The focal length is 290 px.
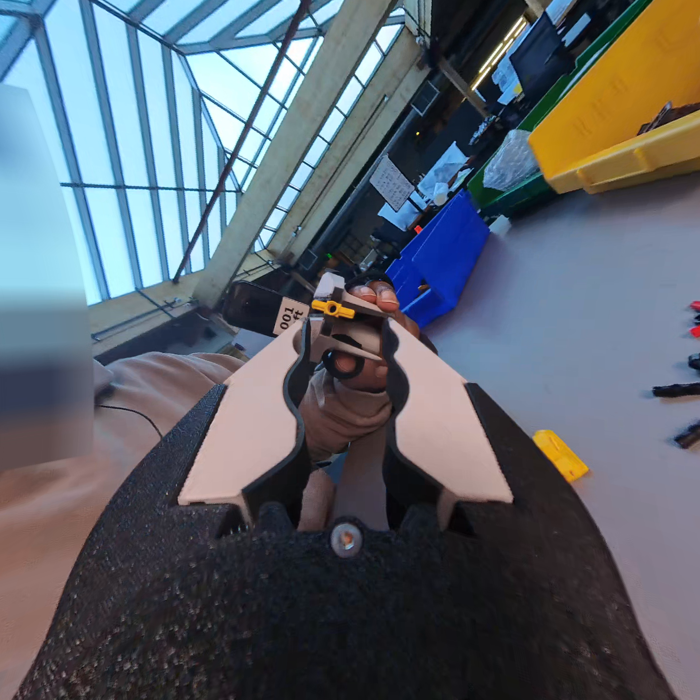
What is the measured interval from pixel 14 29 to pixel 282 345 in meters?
5.966

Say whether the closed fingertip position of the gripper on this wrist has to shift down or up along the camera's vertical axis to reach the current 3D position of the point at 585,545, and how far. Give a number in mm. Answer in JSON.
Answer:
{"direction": "down", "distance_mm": 51}

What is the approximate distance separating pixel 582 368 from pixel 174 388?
40.4cm

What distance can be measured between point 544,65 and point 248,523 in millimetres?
4112

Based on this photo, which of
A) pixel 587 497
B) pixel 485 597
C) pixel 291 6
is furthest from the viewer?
pixel 291 6

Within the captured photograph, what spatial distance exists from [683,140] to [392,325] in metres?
0.255

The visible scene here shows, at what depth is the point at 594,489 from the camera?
0.452 ft

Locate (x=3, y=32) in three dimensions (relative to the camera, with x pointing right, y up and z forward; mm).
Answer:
(-3733, 3422, 3167)

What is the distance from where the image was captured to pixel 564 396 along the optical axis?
0.187m

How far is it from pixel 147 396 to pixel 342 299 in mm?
275

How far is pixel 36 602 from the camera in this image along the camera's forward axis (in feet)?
0.552

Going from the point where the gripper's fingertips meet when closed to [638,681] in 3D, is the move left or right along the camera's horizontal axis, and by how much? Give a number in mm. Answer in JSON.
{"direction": "right", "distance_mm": 39}

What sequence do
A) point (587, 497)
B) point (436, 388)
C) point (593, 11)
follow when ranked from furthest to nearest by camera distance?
point (593, 11) > point (587, 497) > point (436, 388)

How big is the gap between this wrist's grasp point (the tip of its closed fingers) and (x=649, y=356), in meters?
0.165

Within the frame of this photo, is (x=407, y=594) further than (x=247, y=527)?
No

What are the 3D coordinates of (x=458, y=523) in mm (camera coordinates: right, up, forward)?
(23, -37, 62)

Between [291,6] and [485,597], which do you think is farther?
[291,6]

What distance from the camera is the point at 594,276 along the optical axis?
24.4cm

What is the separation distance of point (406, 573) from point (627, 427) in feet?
0.526

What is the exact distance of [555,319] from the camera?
24.6cm

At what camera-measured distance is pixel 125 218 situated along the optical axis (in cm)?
487.5

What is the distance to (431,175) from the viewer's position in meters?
2.595

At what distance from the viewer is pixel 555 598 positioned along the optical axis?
0.045 m

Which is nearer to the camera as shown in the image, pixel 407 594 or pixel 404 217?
pixel 407 594

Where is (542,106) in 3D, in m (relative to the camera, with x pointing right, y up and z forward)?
(0.353, 0.446, 0.538)

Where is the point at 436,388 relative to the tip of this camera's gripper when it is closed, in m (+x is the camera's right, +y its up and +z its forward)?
(0.027, -0.026, -0.061)

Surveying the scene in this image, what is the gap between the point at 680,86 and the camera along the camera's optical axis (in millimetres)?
308
